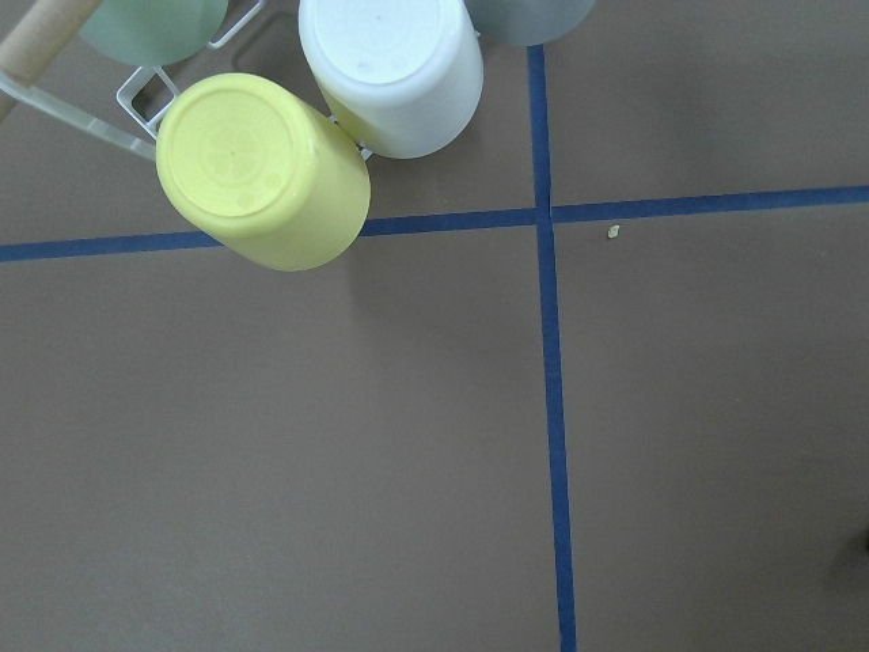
A gripper closing on the yellow cup @ x=254, y=166 needs an opening of about 5.7 cm.
End to end, the yellow cup @ x=254, y=166 spans about 9.4 cm.
From the look of it, the yellow cup @ x=254, y=166 is 21.9 cm from the camera.
